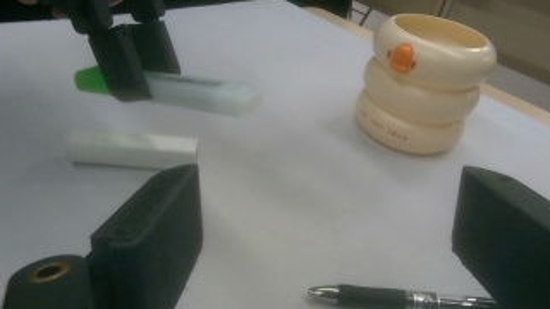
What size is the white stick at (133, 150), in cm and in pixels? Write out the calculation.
Physical span ≈ 8.9 cm
Endpoints: (67, 146), (197, 155)
Apparent span = √((197 − 67)² + (155 − 146)²) = 130 px
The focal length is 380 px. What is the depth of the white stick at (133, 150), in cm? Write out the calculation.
Depth = focal length × physical span / apparent span = 380 × 8.9 / 130 = 26.0 cm
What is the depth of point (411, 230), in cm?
26.5
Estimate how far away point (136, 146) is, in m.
0.264
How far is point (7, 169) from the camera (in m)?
0.257
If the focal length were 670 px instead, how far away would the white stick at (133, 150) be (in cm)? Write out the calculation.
Depth = focal length × physical span / apparent span = 670 × 8.9 / 130 = 45.9 cm
